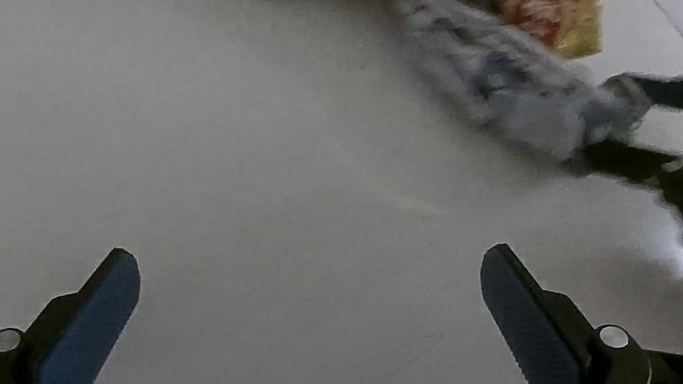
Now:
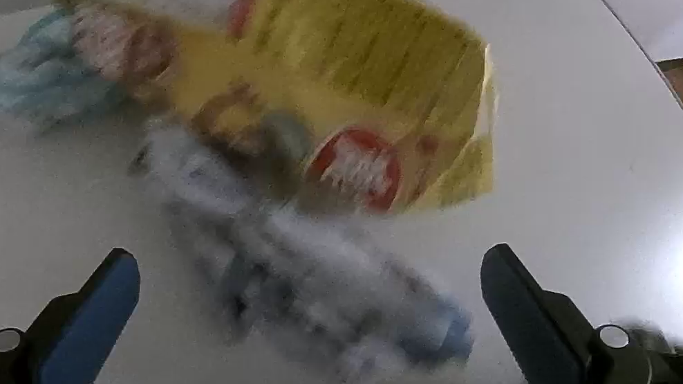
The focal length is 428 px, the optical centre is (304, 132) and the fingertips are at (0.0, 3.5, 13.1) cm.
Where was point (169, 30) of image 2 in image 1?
out of view
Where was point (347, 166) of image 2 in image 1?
[534, 6]
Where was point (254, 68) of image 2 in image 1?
out of view
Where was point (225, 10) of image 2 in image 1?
out of view
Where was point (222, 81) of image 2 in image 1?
out of view
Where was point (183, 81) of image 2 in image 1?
out of view
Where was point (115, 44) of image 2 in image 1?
out of view
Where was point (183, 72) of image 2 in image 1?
out of view
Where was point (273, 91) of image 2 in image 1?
out of view
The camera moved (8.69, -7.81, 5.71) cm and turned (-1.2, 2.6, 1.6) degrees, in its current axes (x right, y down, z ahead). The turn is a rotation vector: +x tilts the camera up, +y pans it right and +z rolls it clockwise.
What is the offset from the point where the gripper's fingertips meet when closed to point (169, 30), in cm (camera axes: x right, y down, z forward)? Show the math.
In image 1: out of view, so can't triangulate
Depth ≈ 11.5 cm
Right of the camera ≈ -3.8 cm
Down from the camera ≈ -2.9 cm
From the fingertips = (right, down, depth) - fingertips = (-3.8, -2.9, 11.5) - (0.0, 3.5, 13.1) = (-3.8, -6.4, -1.6) cm
If I closed now, would that point be between the fingertips? no
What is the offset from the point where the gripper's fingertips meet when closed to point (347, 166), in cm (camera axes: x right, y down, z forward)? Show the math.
In image 1: (534, 6)
Lens distortion: too large to triangulate
Depth ≈ 12.6 cm
Right of the camera = (x - centre x) × depth / focal length = (347 - 304) × 12.6 / 428 = 1.3 cm
Down from the camera = (y - centre y) × depth / focal length = (166 - 132) × 12.6 / 428 = 1.0 cm
From the fingertips = (right, down, depth) - fingertips = (1.3, 1.0, 12.6) - (0.0, 3.5, 13.1) = (1.3, -2.5, -0.5) cm
If I closed now, would that point be between the fingertips? no
